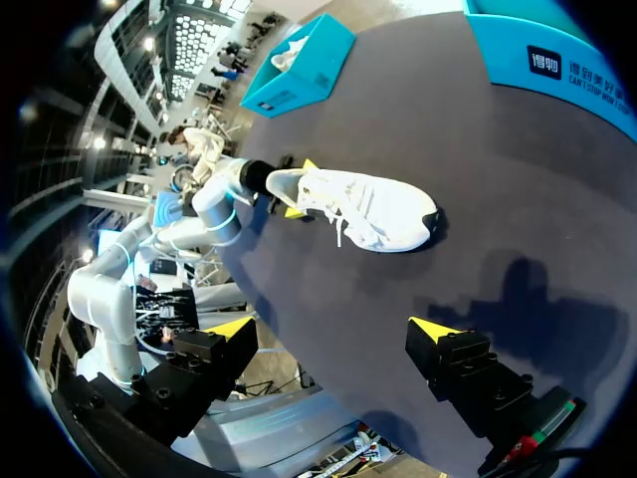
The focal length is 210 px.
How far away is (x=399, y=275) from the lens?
0.970 ft

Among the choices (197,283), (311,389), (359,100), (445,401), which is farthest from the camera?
(197,283)

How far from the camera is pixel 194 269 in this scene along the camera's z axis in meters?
3.14

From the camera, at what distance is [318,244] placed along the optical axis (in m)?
0.42

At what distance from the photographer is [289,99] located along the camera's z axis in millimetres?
509

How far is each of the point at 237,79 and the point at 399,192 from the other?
8.53m

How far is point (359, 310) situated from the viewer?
1.103 feet

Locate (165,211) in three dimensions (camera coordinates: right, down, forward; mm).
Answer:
(-2534, -506, 2413)

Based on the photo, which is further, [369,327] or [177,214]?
[177,214]

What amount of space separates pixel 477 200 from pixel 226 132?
192.25 inches

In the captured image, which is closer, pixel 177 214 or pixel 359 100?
pixel 359 100

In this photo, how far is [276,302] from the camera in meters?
0.51

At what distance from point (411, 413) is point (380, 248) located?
27.5 cm

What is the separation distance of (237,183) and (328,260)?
11.59 inches

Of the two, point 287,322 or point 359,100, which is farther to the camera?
point 287,322

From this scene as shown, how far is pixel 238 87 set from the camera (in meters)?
4.76

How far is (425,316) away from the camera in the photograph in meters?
0.26

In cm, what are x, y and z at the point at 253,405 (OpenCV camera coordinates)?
(-28.0, 56.8, 53.9)

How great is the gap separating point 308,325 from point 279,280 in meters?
0.15

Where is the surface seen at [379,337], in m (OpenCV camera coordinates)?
(0.075, 0.146, 0.303)

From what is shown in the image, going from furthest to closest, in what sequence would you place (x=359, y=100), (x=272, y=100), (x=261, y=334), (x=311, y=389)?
1. (x=261, y=334)
2. (x=311, y=389)
3. (x=272, y=100)
4. (x=359, y=100)

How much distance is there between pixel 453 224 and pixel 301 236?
1.042 ft

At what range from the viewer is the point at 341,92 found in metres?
0.43
